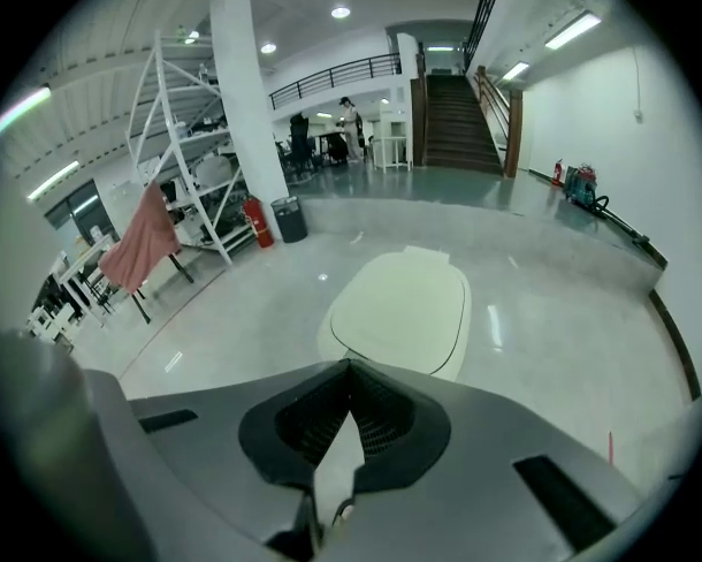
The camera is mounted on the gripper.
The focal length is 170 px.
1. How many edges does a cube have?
A cube has twelve edges.
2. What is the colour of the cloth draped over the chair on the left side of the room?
The cloth is a pinkish red.
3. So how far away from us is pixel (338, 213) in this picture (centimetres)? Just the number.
125.6
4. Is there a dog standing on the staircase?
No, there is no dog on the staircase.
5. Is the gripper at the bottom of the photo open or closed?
The fingers of the gripper appear to meet at their tips, so it is closed.
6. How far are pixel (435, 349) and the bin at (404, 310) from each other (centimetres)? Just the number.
7.3
